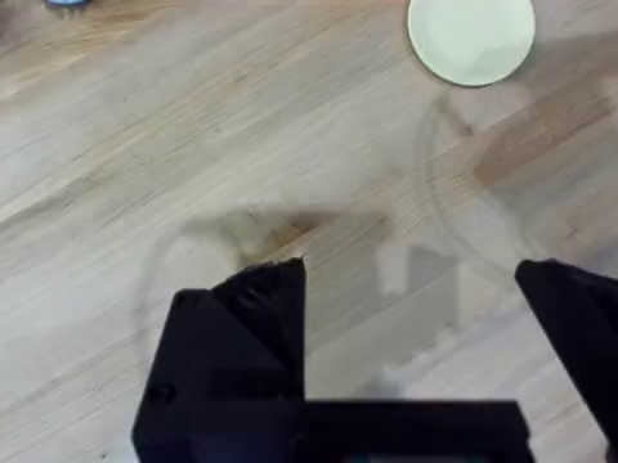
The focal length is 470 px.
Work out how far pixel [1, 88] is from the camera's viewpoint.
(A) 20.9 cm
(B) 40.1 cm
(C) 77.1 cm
(B) 40.1 cm
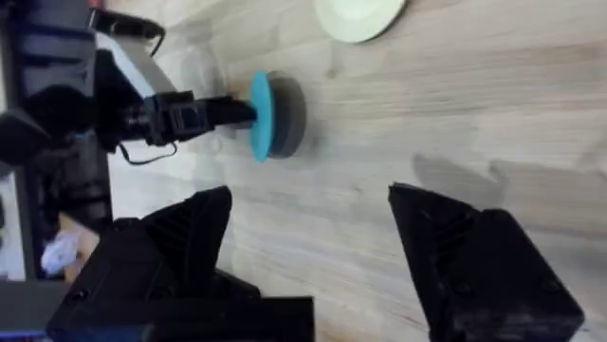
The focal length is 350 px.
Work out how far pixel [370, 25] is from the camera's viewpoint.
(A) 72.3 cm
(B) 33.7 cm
(B) 33.7 cm
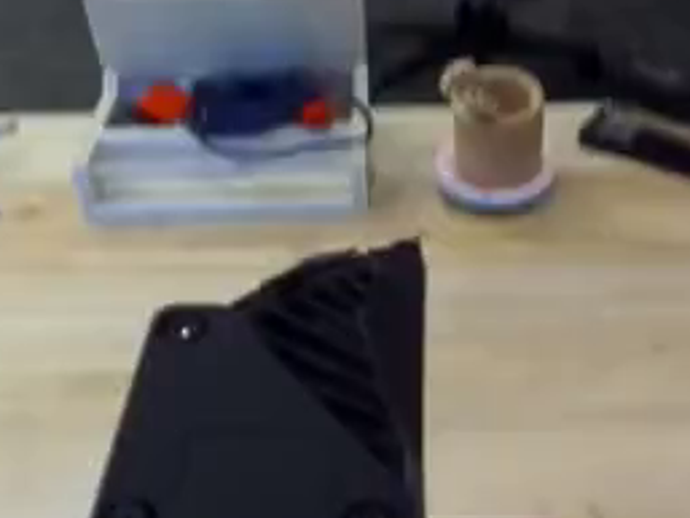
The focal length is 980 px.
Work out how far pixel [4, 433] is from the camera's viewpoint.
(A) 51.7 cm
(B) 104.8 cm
(A) 51.7 cm
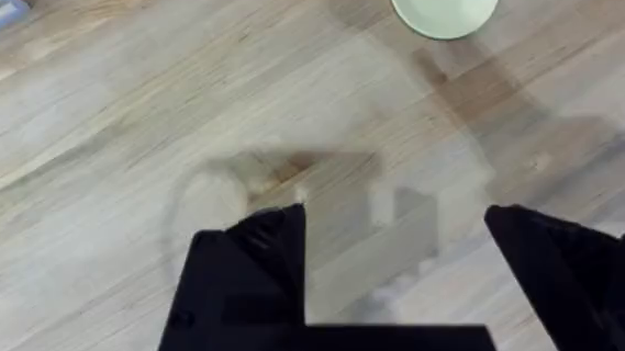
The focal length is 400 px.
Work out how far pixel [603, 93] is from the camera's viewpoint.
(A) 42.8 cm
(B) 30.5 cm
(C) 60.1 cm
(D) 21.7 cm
(A) 42.8 cm
